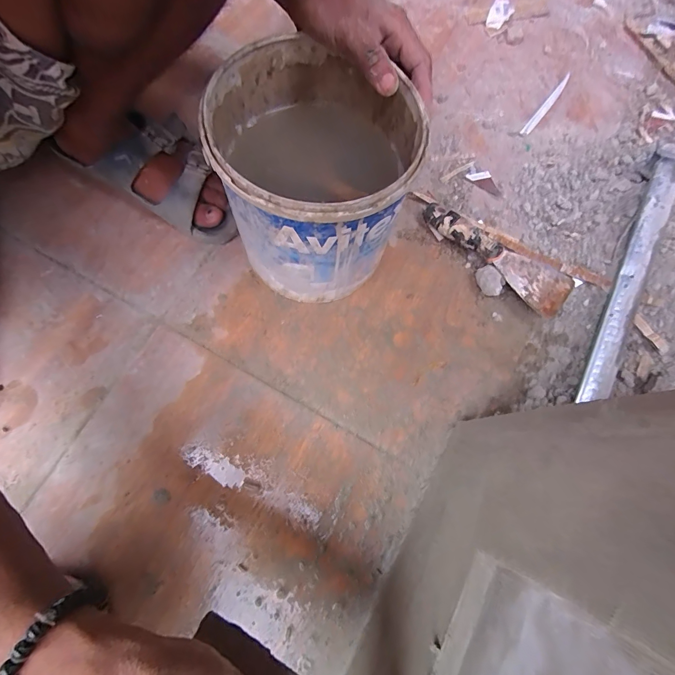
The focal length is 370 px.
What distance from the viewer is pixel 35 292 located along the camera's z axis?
1.380 ft

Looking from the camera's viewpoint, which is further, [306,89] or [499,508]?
[306,89]

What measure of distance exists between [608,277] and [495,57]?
1.264 feet

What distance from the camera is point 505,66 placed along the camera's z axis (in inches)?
22.06

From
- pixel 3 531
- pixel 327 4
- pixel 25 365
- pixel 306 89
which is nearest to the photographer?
pixel 3 531

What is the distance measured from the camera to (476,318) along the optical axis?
1.492 feet

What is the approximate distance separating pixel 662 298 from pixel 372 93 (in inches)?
15.59

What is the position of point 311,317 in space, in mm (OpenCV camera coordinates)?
(-31, -24, 441)

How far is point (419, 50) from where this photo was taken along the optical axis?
308 mm

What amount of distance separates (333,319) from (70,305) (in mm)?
304

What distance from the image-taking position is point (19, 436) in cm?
39.5

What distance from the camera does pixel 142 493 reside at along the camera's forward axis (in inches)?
15.07

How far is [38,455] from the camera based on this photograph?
0.392 metres

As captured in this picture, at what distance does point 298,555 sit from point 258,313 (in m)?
0.265

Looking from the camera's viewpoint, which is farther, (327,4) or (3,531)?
(327,4)

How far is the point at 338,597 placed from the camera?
14.48 inches

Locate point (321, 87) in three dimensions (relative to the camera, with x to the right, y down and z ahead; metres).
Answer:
(-0.016, -0.249, 0.366)

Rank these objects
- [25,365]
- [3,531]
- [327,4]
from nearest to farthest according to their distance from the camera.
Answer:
[3,531], [327,4], [25,365]

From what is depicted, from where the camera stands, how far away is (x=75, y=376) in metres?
0.408

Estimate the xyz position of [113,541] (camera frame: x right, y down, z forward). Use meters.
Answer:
(-0.228, 0.208, 0.374)

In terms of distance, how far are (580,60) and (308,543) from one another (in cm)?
78.3

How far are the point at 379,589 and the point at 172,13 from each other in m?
0.515

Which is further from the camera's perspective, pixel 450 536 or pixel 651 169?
pixel 651 169
